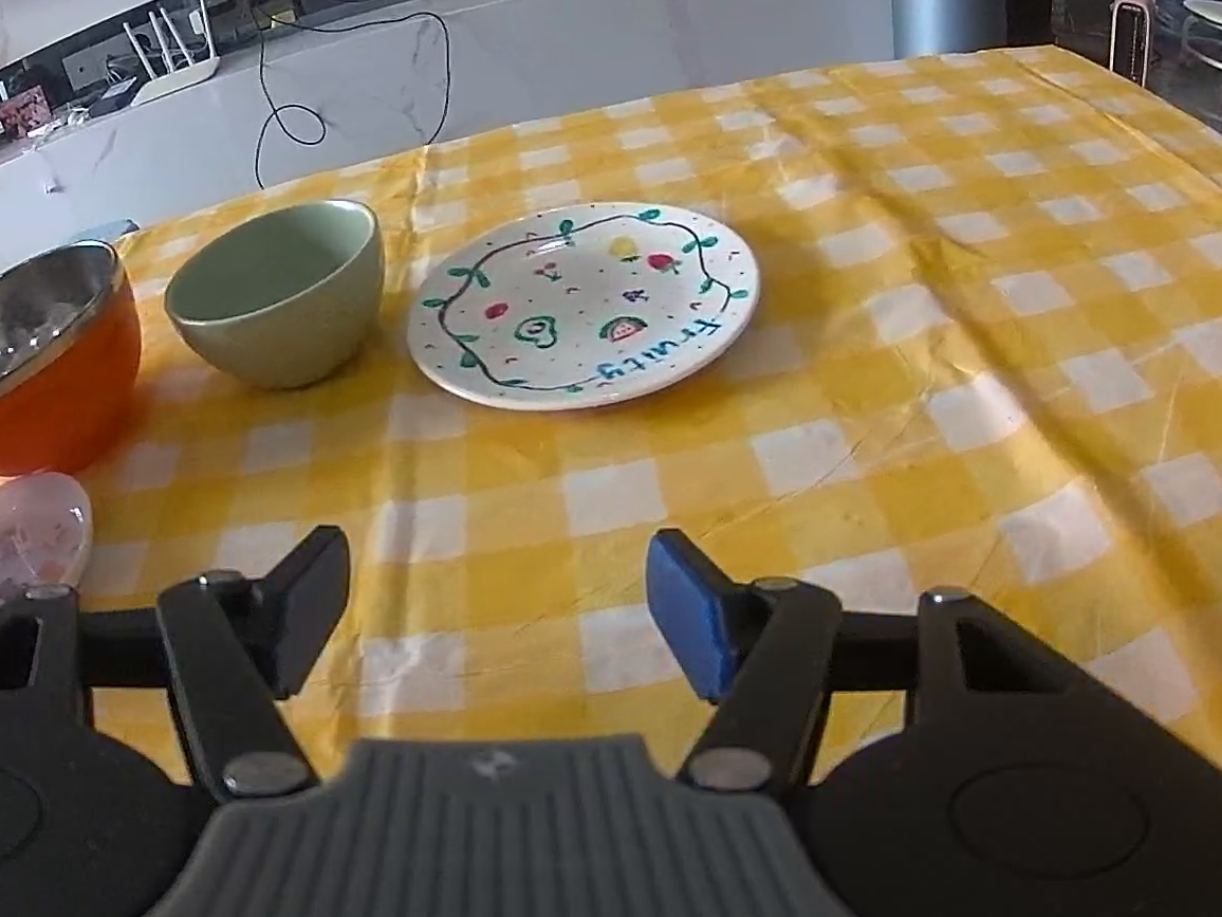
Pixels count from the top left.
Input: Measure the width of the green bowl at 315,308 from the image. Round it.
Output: 8 cm
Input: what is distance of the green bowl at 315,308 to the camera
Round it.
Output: 28 cm
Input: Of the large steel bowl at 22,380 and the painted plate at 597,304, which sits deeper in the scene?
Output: the painted plate
